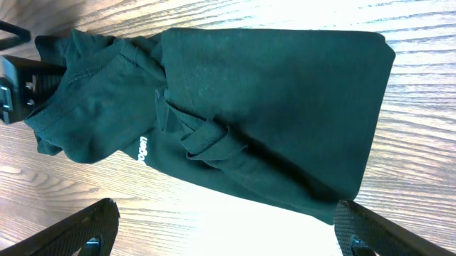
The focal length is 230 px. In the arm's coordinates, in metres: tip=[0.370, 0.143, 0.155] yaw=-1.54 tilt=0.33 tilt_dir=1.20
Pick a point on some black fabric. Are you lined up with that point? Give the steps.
Black fabric: pixel (238, 107)
Going straight down, the gripper lands at: (271, 121)
Gap right in the picture: about -0.032 m
Gap up in the picture: about 0.012 m
Picture right, in the arm's axes = (cos(yaw), sin(yaw)) = (cos(-1.54), sin(-1.54)) = (0.031, -1.000)
Picture up, in the arm's axes = (-sin(yaw), cos(yaw)) = (1.000, 0.031)
Move = gap right * picture right + gap up * picture up = -0.032 * (0.031, -1.000) + 0.012 * (1.000, 0.031) = (0.011, 0.032) m
Goal = tip + move = (0.370, 0.143) + (0.011, 0.032) = (0.381, 0.175) m
Distance to move = sqrt(0.011^2 + 0.032^2) = 0.034 m
Lined up (within 0.02 m)? 0.034 >= 0.02, so no
